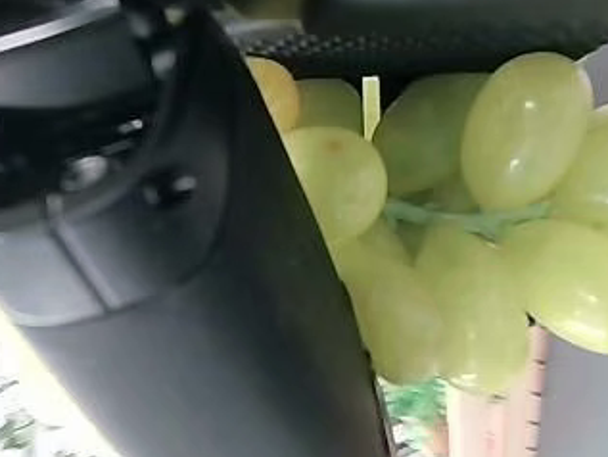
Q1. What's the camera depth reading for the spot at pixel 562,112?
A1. Approx. 9 centimeters

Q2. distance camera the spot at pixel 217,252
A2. Approx. 6 centimeters

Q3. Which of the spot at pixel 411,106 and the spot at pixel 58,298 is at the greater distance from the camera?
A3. The spot at pixel 411,106

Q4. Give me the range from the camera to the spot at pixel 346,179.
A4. Approx. 9 centimeters

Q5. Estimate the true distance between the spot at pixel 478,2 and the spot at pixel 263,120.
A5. Approx. 3 centimeters

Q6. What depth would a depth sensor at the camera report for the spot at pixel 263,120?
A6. Approx. 7 centimeters

